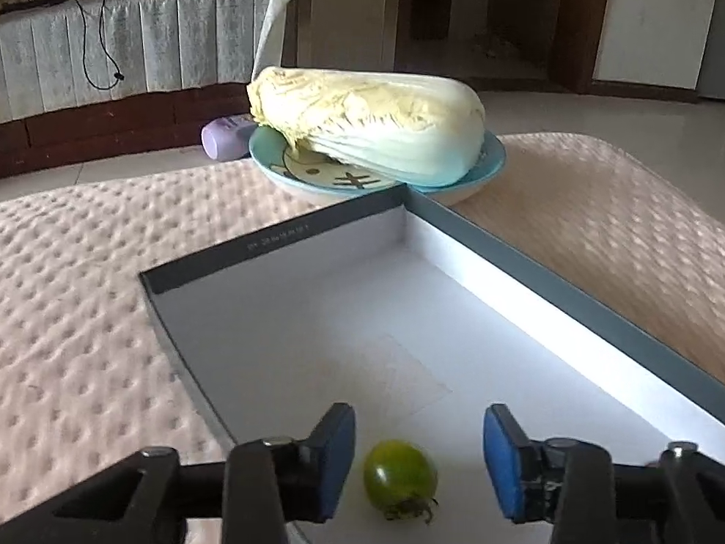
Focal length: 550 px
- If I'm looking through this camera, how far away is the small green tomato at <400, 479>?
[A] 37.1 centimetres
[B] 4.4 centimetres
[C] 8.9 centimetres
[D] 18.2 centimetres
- [D] 18.2 centimetres
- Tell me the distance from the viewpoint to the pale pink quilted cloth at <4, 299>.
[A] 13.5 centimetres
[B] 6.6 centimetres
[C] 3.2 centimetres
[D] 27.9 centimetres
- [D] 27.9 centimetres
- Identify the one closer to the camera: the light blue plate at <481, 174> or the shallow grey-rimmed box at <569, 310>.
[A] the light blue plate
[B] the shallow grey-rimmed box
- [B] the shallow grey-rimmed box
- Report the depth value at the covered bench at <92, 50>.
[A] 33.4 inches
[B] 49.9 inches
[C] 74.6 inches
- [B] 49.9 inches
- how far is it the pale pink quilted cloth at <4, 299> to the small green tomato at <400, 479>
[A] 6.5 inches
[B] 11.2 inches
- [B] 11.2 inches
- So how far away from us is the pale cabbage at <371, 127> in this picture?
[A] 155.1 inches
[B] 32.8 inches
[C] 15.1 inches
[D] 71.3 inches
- [C] 15.1 inches
